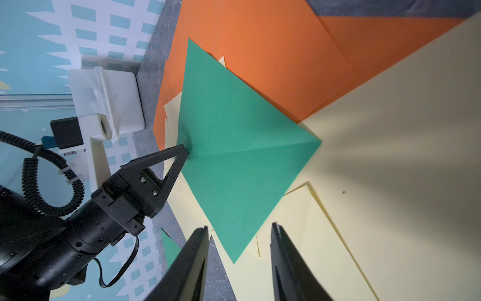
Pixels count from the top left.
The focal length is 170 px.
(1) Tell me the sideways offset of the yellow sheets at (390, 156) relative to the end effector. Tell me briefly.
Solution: About 7.5 centimeters to the right, I think.
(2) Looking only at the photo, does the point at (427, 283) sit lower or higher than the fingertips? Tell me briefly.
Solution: The point at (427, 283) is lower in the photo.
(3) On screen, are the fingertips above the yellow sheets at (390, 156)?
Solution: No.
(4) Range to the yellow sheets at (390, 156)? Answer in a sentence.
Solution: That's 8.2 centimeters.
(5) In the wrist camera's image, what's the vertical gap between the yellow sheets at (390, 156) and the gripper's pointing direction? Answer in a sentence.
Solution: That's 4.7 centimeters up, gripper frame.
